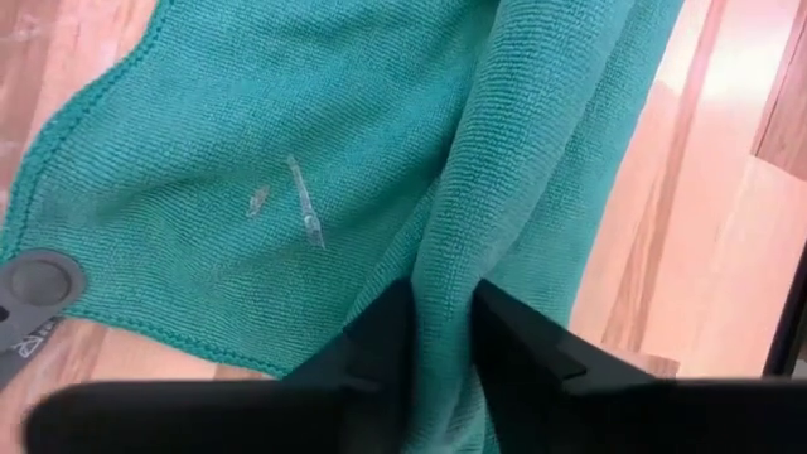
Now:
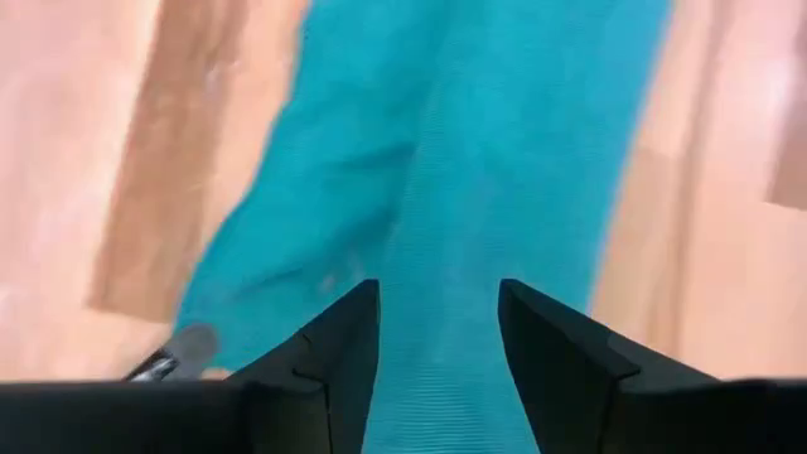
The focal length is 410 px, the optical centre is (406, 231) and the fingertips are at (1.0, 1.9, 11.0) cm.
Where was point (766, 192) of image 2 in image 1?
[753, 144]
